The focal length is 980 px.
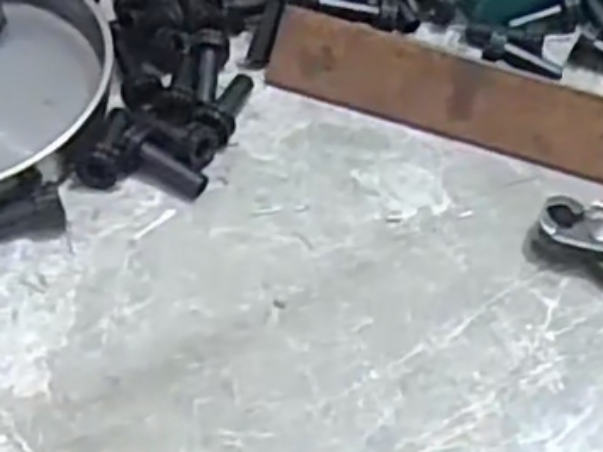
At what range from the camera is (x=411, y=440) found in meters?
0.348

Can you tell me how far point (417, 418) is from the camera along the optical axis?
35.3 cm

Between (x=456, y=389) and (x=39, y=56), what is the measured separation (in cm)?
24.9

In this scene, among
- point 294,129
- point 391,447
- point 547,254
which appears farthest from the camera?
point 294,129

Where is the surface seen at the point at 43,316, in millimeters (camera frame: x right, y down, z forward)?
(-95, 34, 381)

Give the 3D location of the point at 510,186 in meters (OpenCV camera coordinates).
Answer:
(0.091, -0.017, 0.422)

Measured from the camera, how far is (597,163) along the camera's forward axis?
42.0 centimetres

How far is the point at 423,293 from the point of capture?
1.268ft

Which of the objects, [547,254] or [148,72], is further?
[148,72]

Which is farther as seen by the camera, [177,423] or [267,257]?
[267,257]

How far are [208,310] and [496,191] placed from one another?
0.440ft

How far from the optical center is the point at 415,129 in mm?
440

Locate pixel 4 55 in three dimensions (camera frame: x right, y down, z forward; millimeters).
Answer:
(-136, -79, 474)

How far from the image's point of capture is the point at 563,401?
35.7cm

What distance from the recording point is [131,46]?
0.455 metres

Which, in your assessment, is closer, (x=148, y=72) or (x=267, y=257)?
(x=267, y=257)

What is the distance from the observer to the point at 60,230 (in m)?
0.405

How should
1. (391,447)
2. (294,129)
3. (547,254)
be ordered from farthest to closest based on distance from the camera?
(294,129) > (547,254) > (391,447)

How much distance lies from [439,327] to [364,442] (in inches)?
2.20

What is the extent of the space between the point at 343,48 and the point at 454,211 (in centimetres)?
9.3

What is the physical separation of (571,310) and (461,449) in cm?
7.6

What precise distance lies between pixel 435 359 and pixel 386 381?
0.069 ft

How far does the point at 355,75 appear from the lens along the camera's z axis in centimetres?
44.5
